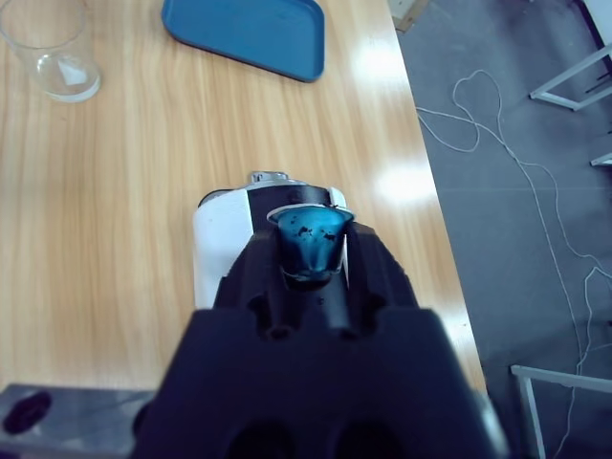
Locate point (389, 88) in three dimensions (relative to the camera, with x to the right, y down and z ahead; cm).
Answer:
(14.0, -28.8, 52.7)

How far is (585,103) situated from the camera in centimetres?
248.0

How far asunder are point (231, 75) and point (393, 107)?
288 mm

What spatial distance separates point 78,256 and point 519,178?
239.3cm

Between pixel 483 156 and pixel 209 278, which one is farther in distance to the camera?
pixel 483 156

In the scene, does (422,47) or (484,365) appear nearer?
(484,365)

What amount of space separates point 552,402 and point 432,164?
152.8cm

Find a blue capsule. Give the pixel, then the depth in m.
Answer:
(308, 246), 0.120 m

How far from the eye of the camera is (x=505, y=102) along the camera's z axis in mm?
2075

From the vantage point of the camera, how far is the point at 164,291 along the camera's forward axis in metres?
0.32

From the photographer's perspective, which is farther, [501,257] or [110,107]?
[501,257]

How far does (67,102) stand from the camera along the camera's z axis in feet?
1.04

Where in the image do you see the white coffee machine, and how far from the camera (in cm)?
(222,251), 15.3 cm

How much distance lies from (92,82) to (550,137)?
2.96 metres

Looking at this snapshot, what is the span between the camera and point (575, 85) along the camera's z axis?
2.59 meters

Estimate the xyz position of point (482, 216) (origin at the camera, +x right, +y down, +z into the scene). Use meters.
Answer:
(1.012, -0.160, 1.706)

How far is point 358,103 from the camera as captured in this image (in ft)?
1.60

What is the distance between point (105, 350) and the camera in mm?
285

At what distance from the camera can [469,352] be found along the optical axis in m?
0.47
